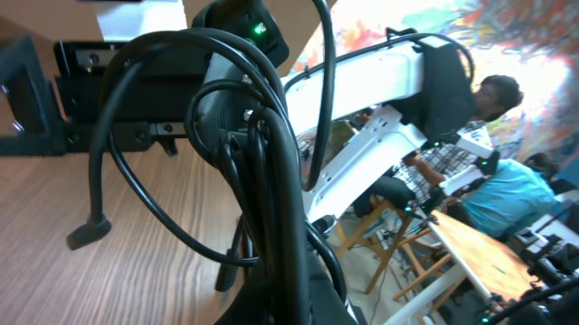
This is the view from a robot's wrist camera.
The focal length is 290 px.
### What's the distance to the spot at pixel <375, 114> from the camera position? Spell it out.
Fifteen inches

### How far is the spot at pixel <326, 217> from where the picture was taken? Spell it out.
Sixteen inches

### The spot at pixel <31, 60> is how far from the camera? Spell it out.
Six inches

### Which object lies further away from the lens, the spot at pixel <206, 192> or the spot at pixel <540, 106>?
The spot at pixel <540, 106>

